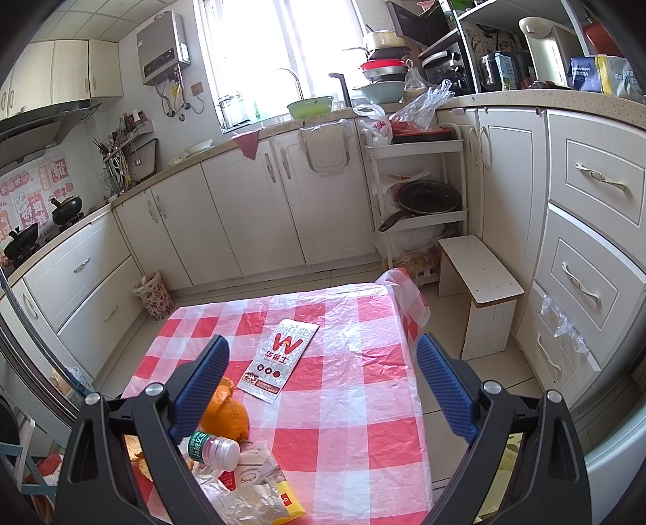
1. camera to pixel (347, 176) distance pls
103.2 cm from the camera.
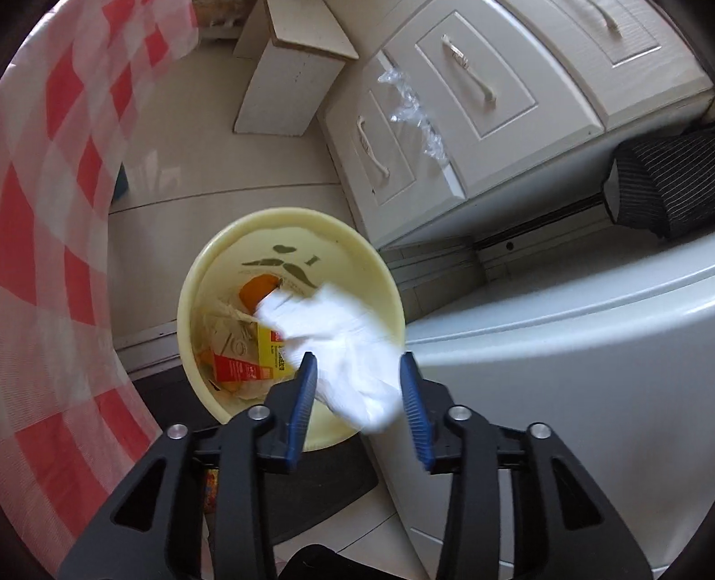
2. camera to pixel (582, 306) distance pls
19.8 cm from the camera.
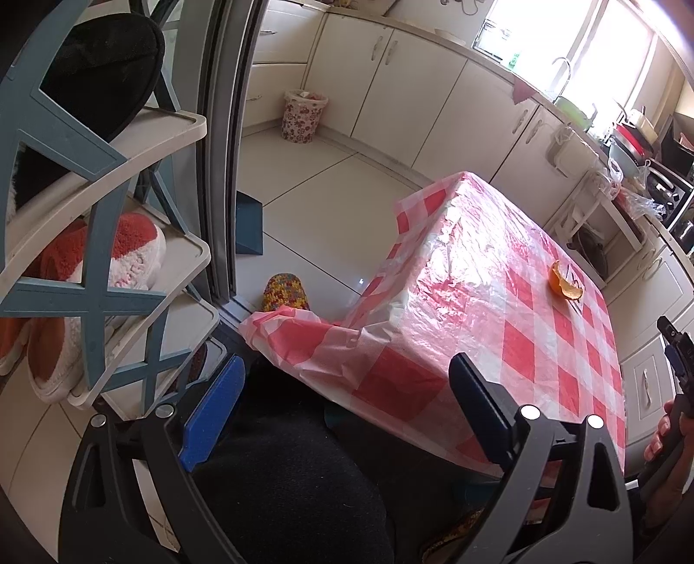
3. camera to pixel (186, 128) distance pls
15.8 cm from the camera.
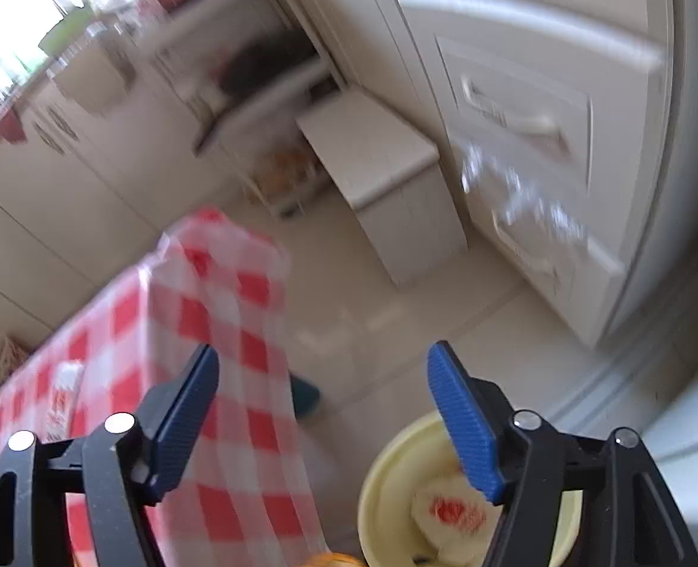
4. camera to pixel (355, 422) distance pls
64.1 cm from the camera.
